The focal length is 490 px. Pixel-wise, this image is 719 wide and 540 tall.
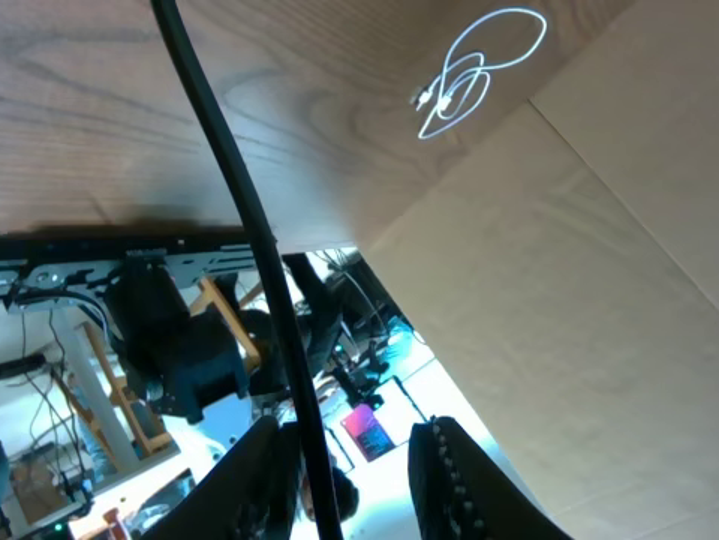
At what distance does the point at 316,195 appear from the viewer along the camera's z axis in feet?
2.05

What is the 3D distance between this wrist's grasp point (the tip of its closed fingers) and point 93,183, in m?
0.35

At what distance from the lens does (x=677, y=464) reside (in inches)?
28.74

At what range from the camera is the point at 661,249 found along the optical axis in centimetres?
72.1

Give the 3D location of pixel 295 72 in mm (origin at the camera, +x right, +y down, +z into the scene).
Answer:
(-52, -161, 396)

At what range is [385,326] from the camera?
9.873 feet

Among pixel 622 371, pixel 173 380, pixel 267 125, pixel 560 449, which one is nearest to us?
pixel 173 380

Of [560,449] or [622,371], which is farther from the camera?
[560,449]

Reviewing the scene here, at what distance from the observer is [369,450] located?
2.77m

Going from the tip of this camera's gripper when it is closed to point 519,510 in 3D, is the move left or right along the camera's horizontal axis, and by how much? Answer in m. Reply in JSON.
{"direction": "right", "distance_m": 0.021}

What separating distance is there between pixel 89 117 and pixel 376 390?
2251 millimetres

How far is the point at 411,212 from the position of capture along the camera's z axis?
0.91m

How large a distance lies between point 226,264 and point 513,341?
1.692 feet

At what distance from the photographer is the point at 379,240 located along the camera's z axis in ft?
3.12

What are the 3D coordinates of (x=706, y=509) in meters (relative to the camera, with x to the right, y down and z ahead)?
(0.515, 0.355, 0.715)

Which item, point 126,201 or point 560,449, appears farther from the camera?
point 560,449

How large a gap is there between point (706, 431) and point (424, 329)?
45.8 cm

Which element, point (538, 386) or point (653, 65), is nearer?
point (653, 65)

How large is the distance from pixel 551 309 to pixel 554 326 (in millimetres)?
28

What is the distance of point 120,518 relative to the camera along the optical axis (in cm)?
167.1

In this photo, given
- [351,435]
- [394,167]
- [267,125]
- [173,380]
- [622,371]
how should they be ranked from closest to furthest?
[173,380] → [267,125] → [394,167] → [622,371] → [351,435]

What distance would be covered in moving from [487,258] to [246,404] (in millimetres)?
542

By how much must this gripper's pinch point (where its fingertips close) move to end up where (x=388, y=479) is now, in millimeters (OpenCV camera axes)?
(165, 1141, 2635)

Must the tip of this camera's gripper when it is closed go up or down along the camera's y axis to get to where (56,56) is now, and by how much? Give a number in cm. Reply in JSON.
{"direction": "up", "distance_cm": 15.2}

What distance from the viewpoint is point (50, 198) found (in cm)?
35.3

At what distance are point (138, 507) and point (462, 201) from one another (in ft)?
5.34

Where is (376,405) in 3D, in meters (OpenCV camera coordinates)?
(0.081, 0.639, 2.296)
